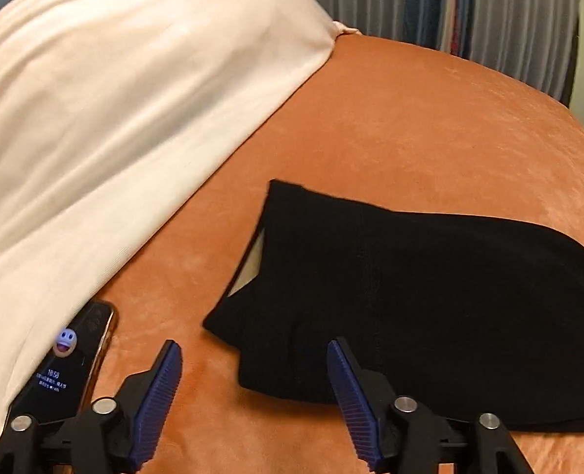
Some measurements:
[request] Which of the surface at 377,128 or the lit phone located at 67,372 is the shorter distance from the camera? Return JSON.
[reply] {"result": "lit phone located at 67,372"}
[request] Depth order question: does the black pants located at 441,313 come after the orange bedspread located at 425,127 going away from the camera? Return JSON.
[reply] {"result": false}
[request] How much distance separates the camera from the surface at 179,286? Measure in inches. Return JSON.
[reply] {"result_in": 10.2}
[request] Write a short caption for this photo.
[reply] A folded black garment lies on an orange cover beside a phone and a cream cloth, with dark gripper fingers in the foreground.
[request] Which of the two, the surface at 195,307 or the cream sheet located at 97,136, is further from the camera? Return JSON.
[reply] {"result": "cream sheet located at 97,136"}
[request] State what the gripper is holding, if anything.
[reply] The gripper doesn't appear to be holding anything.
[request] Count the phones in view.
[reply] There is one phone in view.
